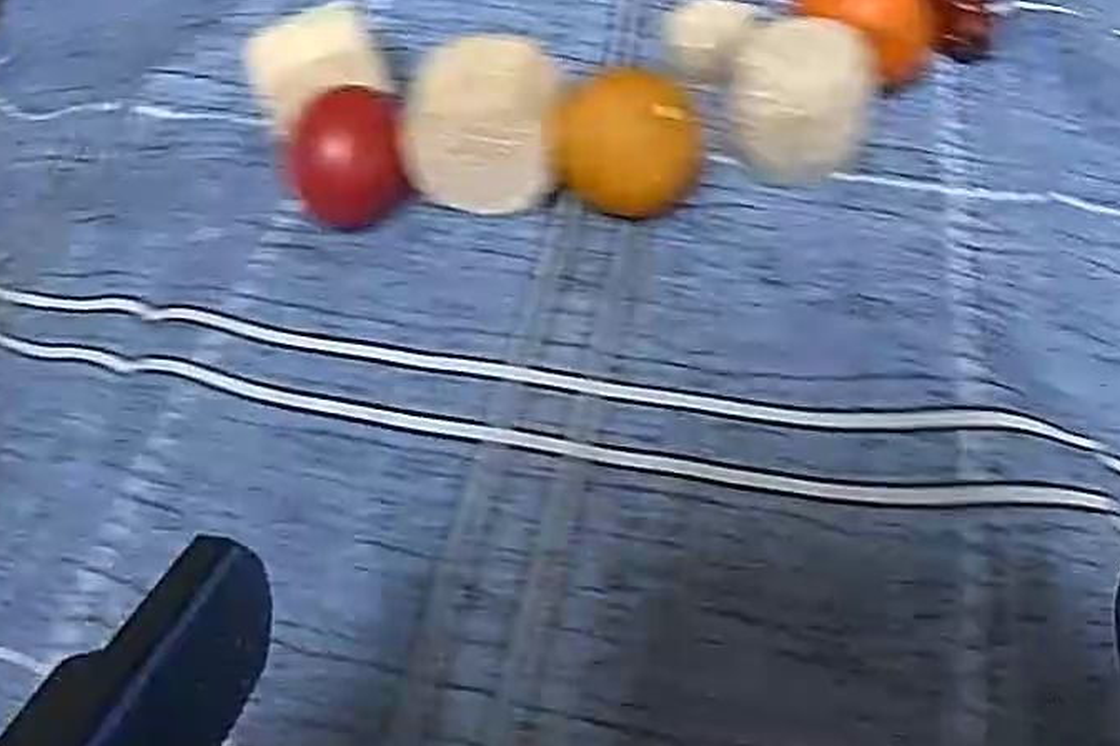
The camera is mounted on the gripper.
| the orange fruit at (x=628, y=142) width, estimated | 3 centimetres |
| farther item, the small dark red fruit at (x=957, y=10) vs the orange fruit at (x=628, y=142) | The small dark red fruit |
